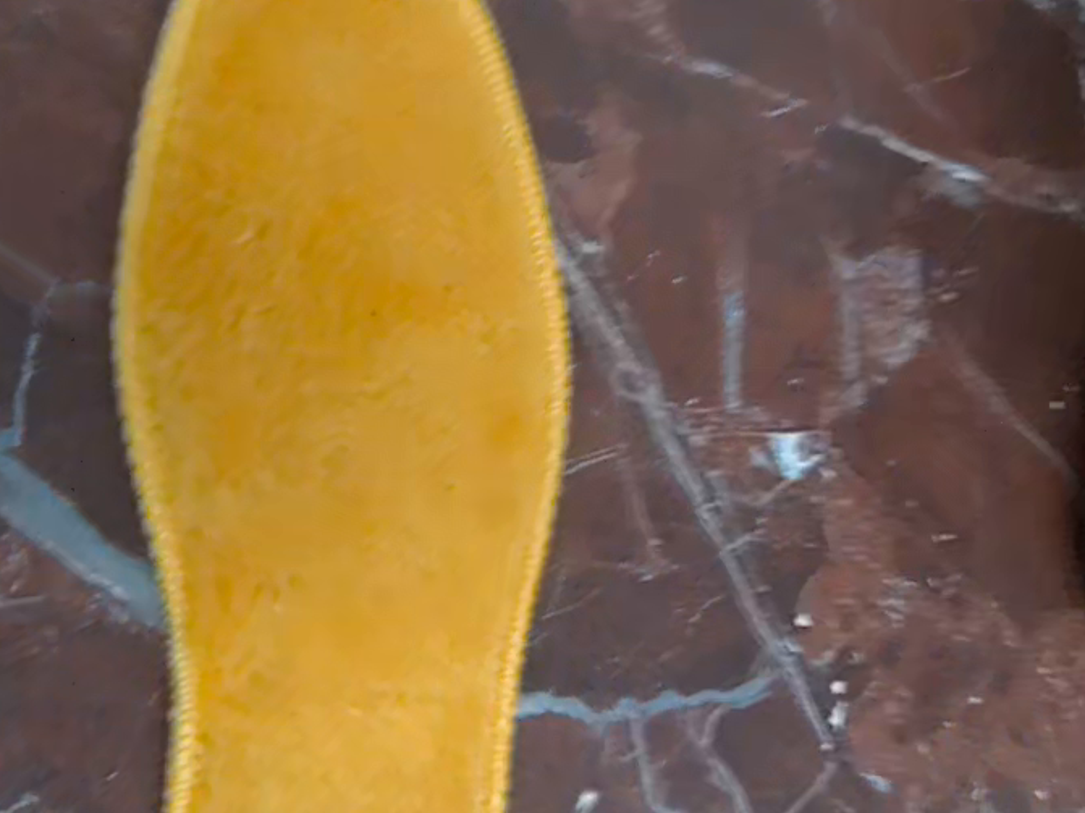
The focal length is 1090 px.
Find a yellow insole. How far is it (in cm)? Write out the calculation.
Position in the image: (338, 278)
Opposite edges: (168, 612), (529, 612)
Size in the image = 529 - 168 = 361 px
Real size ≈ 6.1 cm
Distance from the camera = focal length * real size / size in the image = 1090 * 6.1 / 361 = 18.4 cm
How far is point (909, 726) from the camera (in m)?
0.234
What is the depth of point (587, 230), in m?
0.217
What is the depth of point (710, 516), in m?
0.221
